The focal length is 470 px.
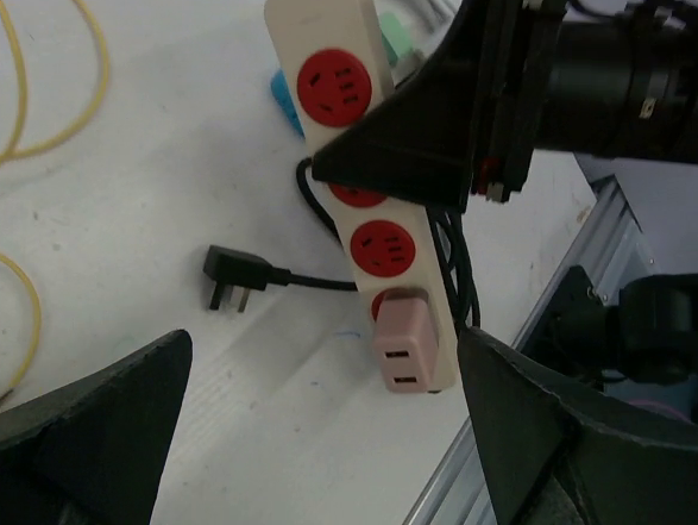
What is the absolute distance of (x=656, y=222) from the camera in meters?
0.656

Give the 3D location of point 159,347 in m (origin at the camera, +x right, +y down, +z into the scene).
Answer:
(-0.050, 0.022, 0.122)

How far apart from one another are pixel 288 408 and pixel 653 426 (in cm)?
26.0

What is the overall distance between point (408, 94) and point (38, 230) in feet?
0.662

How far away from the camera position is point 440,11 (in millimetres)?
452

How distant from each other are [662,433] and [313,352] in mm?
271

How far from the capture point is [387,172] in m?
0.222

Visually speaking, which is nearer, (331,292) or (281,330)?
(281,330)

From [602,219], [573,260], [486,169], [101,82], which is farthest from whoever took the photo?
[602,219]

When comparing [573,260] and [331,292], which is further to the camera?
[573,260]

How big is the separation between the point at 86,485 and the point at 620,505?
0.090 meters

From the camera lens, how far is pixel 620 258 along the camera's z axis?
0.611 metres

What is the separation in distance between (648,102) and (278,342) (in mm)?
240

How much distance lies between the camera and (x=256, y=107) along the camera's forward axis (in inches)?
13.16

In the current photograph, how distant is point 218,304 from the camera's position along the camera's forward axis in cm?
28.0

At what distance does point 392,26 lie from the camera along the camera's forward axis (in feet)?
1.299

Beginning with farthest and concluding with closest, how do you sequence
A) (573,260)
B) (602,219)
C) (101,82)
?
(602,219)
(573,260)
(101,82)

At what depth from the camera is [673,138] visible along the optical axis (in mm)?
188

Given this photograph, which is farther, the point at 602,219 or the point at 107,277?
the point at 602,219

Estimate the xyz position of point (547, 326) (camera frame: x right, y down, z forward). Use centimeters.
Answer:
(20.4, 6.6, 47.3)

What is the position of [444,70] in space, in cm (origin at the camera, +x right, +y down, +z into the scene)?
(3.9, -7.8, 18.8)

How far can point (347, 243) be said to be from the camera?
0.851 ft

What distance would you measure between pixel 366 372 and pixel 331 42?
22.9 centimetres
